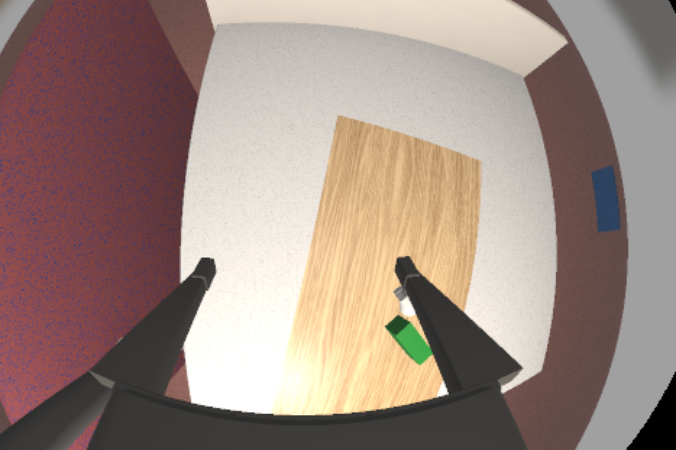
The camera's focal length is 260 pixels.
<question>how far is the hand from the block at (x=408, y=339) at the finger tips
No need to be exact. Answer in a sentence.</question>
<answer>That's about 30 cm.</answer>
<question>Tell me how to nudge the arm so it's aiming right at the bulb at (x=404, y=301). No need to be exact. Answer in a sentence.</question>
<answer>Shift it 15 cm right and 20 cm down.</answer>
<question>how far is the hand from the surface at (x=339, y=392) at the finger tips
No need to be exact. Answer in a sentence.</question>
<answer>The fingertips are 37 cm from the surface at (x=339, y=392).</answer>
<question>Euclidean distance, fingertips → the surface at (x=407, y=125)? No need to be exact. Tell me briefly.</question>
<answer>39 cm from the fingertips.</answer>
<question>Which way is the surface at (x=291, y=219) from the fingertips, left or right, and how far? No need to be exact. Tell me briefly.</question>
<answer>About 2 cm left, I think.</answer>
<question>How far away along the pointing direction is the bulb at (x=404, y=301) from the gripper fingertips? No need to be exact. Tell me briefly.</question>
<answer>Estimated 16 cm.</answer>
